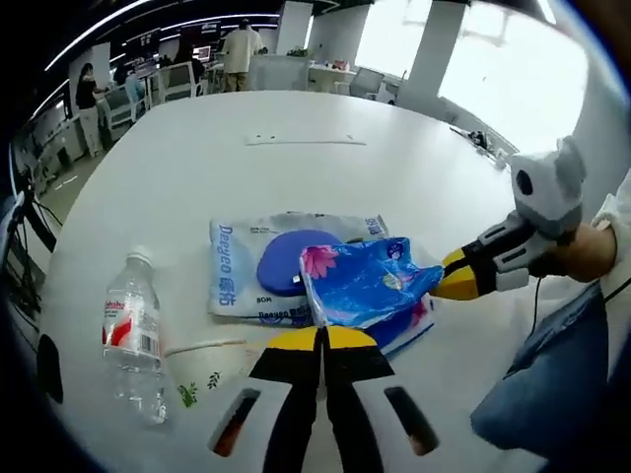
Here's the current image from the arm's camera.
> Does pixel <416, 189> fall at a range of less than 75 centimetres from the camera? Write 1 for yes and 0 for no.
1
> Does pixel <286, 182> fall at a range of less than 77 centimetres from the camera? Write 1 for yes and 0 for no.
1
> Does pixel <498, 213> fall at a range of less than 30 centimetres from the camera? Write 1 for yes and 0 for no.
0
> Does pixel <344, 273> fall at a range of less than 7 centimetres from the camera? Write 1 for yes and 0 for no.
0
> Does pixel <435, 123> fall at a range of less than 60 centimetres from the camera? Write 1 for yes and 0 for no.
0
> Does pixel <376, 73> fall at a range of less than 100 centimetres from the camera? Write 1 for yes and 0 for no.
0
